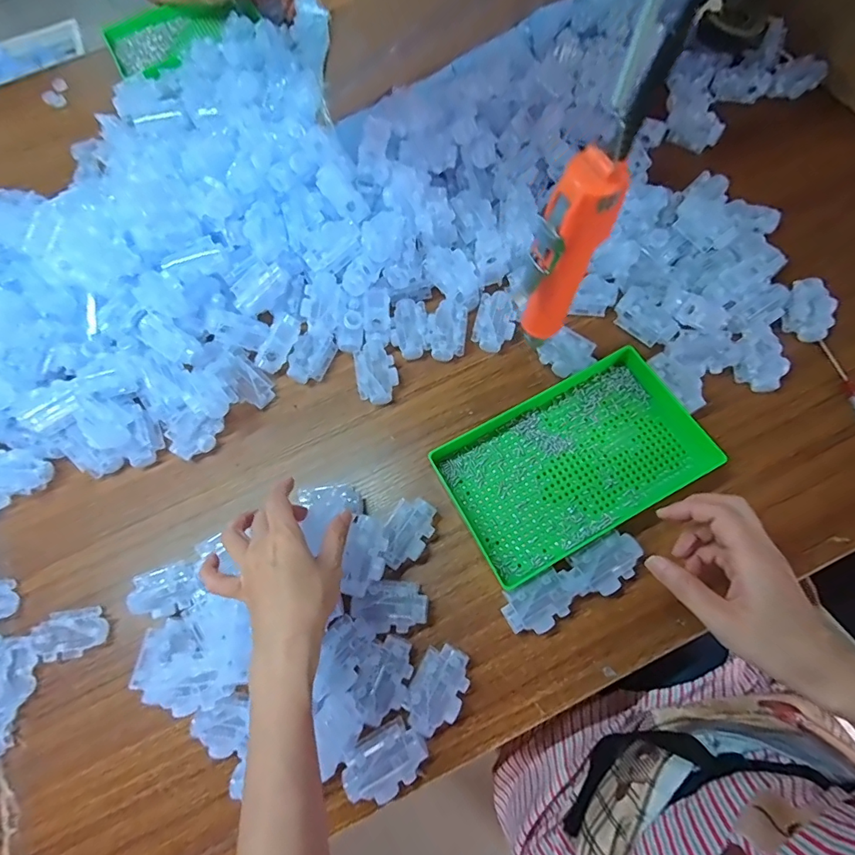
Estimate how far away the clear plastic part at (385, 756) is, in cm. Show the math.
Opposite edges: (347, 797), (420, 736)
Real span across the view ≈ 8.0 cm
Span in the image = sqrt((420 - 347)^2 + (797 - 736)^2) = 95 px
Focal length ≈ 450 px
Distance = focal length * real span / span in the image = 450 * 8.0 / 95 = 37.9 cm
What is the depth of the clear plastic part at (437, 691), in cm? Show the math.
Opposite edges: (459, 649), (418, 733)
Real span across the view ≈ 8.2 cm
Span in the image = sqrt((459 - 418)^2 + (733 - 649)^2) = 93 px
Distance = focal length * real span / span in the image = 450 * 8.2 / 93 = 39.7 cm
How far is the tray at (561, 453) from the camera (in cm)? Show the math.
Opposite edges: (465, 524), (679, 401)
Real span across the view ≈ 24.9 cm
Span in the image = sqrt((679 - 465)^2 + (524 - 401)^2) = 247 px
Distance = focal length * real span / span in the image = 450 * 24.9 / 247 = 45.4 cm
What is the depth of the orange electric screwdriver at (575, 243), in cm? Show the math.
Opposite edges: (610, 158), (524, 333)
Real span across the view ≈ 13.6 cm
Span in the image = sqrt((610 - 524)^2 + (333 - 158)^2) = 195 px
Distance = focal length * real span / span in the image = 450 * 13.6 / 195 = 31.4 cm
